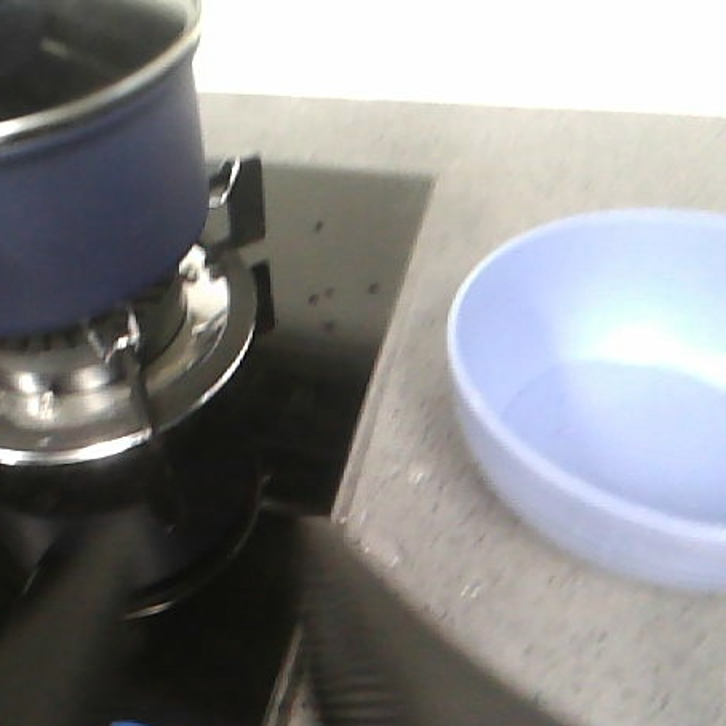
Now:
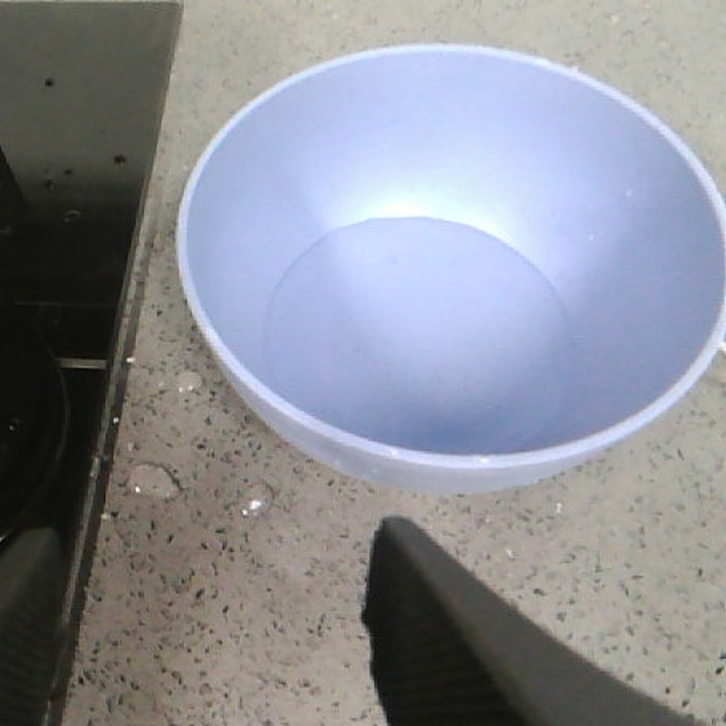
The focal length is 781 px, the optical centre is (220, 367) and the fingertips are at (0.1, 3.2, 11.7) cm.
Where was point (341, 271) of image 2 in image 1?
[571, 398]
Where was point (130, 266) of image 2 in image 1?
[375, 368]
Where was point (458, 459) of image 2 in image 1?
[700, 530]
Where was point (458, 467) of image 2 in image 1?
[701, 539]
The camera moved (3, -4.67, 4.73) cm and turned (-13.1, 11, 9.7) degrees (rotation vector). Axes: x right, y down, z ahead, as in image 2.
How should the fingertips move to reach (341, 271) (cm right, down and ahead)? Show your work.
In image 1: (571, 398)
Lens distortion: small
Without the rotation = (571, 398) rotated by (13.1, -11, -9.7) degrees = (395, 176)
Shift in y = 176 - 271 = -95 px
Pixels from centre = 176 - 367 = -191 px
Depth = (focal length × move down - pixels from centre × move ahead) / shift = (781 × (-4.67) - (-191) × 4.73) / (-95) = (-3647.27 - (-903.43)) / (-95) = -2743.84 / (-95) = 28.9 cm
Right of the camera = (x - centre x) × depth / focal length = (341 - 220) × 28.9 / 781 = 4.5 cm
Down from the camera = (y - centre y) × depth / focal length = (271 - 367) × 28.9 / 781 = -3.6 cm
Offset = (right, down, depth) - fingertips = (4.5, -3.6, 28.9) - (0.1, 3.2, 11.7) = (4.4, -6.8, 17.2) cm
Would closing now pinch that exact spot? no
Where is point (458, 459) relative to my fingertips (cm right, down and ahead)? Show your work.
In image 1: (700, 530)
Lens distortion: small
Without the rotation = (700, 530) rotated by (13.1, -11, -9.7) degrees = (514, 280)
Shift in y = 280 - 459 = -179 px
Pixels from centre = 280 - 367 = -87 px
Depth = (focal length × move down - pixels from centre × move ahead) / shift = (781 × (-4.67) - (-87) × 4.73) / (-179) = (-3647.27 - (-411.51)) / (-179) = -3235.76 / (-179) = 18.1 cm
Right of the camera = (x - centre x) × depth / focal length = (458 - 220) × 18.1 / 781 = 5.5 cm
Down from the camera = (y - centre y) × depth / focal length = (459 - 367) × 18.1 / 781 = 2.1 cm
Offset = (right, down, depth) - fingertips = (5.5, 2.1, 18.1) - (0.1, 3.2, 11.7) = (5.4, -1.1, 6.4) cm
Would closing now pinch that exact spot? no
